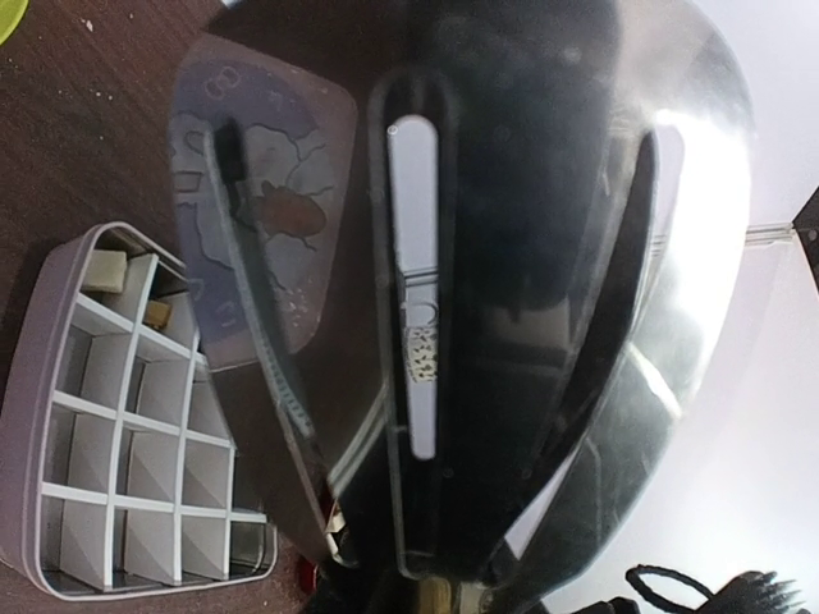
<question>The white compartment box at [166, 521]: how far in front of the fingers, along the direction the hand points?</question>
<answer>6.2 centimetres.</answer>
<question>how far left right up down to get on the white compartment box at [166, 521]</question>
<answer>14.0 centimetres to the left, then 9.1 centimetres down.</answer>
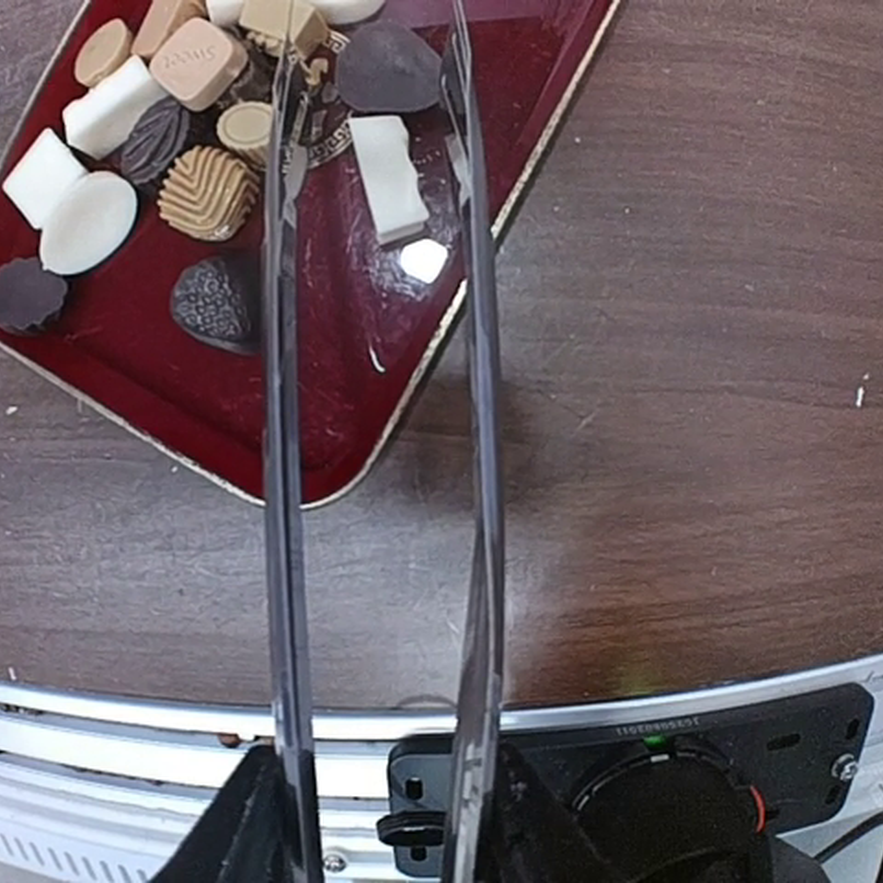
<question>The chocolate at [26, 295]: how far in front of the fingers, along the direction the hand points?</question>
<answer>12.5 centimetres.</answer>
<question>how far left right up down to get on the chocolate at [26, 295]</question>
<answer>11.9 centimetres to the left, then 5.6 centimetres up.</answer>
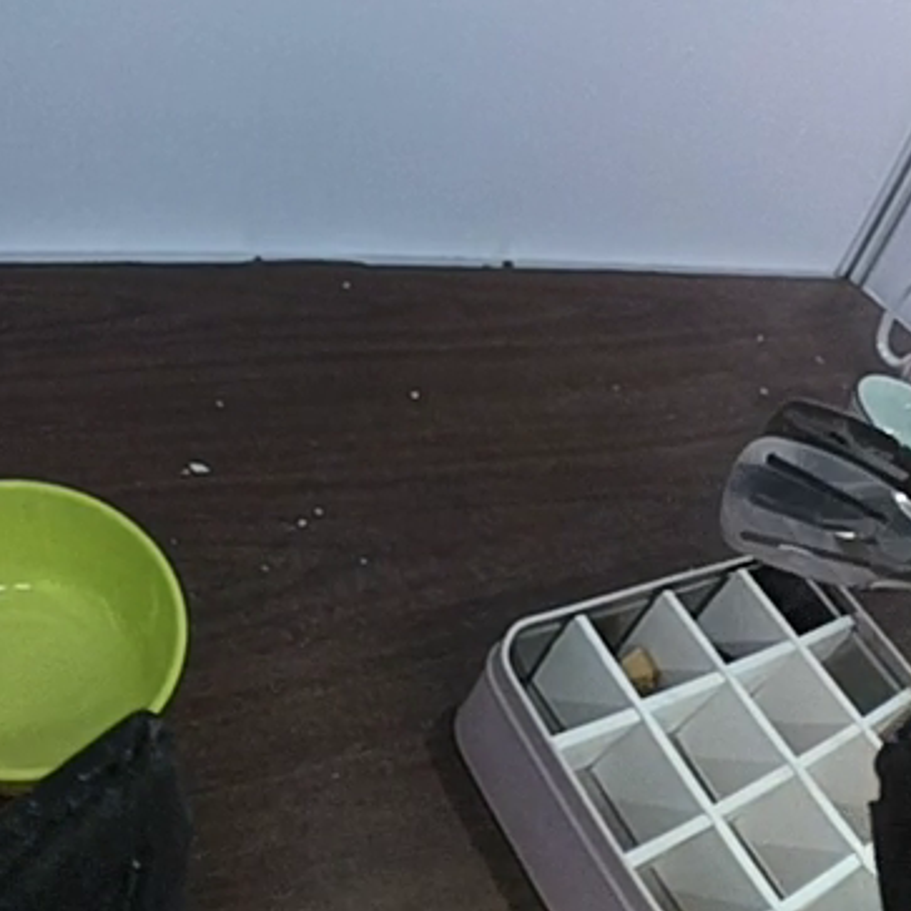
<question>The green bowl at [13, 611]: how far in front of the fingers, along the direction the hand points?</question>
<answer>12.8 centimetres.</answer>
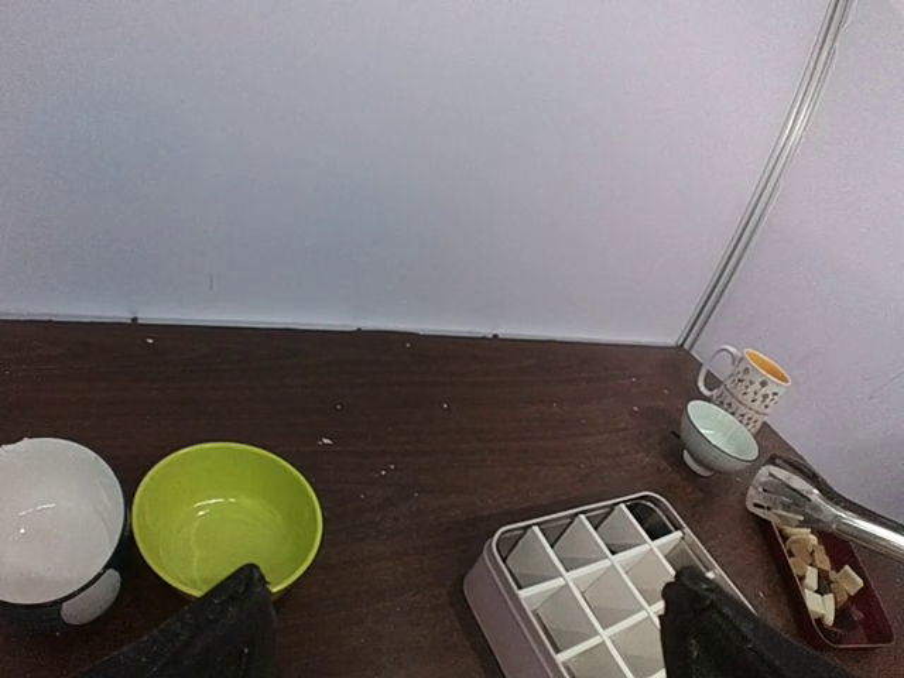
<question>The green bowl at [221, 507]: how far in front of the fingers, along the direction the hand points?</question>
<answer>14.5 centimetres.</answer>
